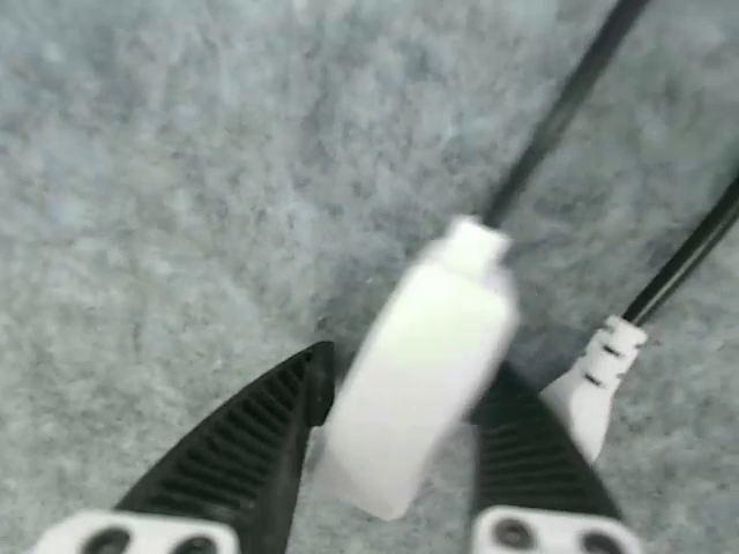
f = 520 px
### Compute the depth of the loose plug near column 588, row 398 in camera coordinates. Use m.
0.109 m

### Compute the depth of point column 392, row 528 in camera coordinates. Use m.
0.138 m

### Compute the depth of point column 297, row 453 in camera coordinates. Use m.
0.103 m

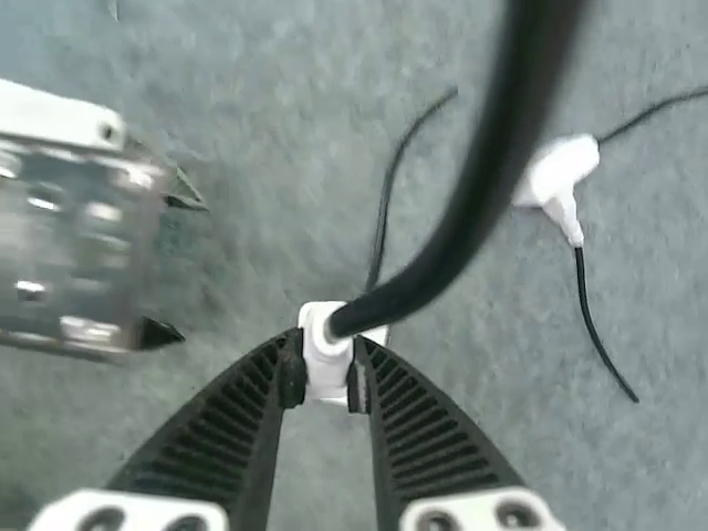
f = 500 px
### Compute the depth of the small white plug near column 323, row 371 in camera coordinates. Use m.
0.126 m

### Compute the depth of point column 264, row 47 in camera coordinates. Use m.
0.253 m

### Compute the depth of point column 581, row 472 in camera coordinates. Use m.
0.326 m

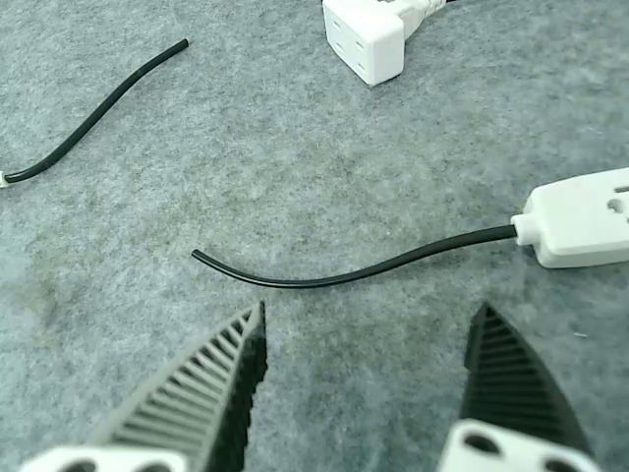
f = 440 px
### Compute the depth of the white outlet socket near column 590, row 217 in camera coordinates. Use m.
0.153 m

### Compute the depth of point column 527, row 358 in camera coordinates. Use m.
0.086 m

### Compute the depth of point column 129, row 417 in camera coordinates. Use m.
0.081 m

